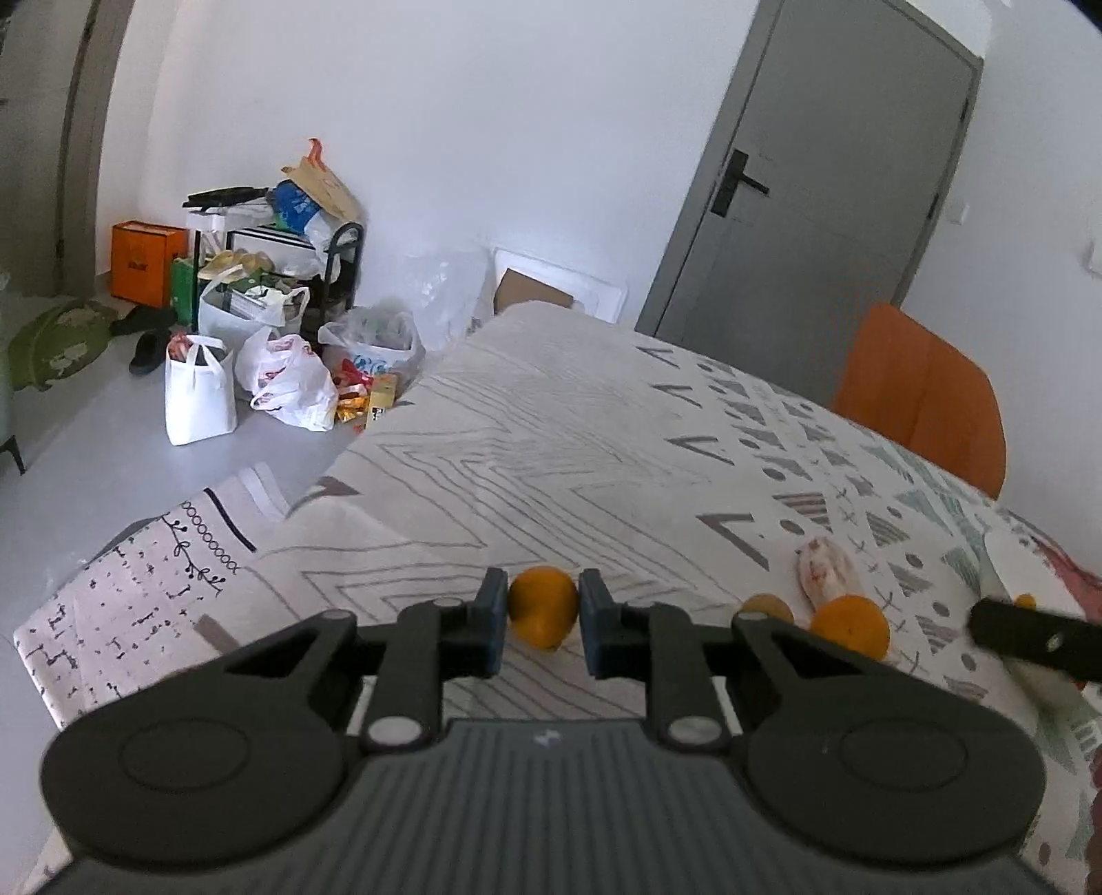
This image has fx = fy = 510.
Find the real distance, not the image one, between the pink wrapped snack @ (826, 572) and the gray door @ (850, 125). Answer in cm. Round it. 177 centimeters
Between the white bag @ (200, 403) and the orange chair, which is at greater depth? the white bag
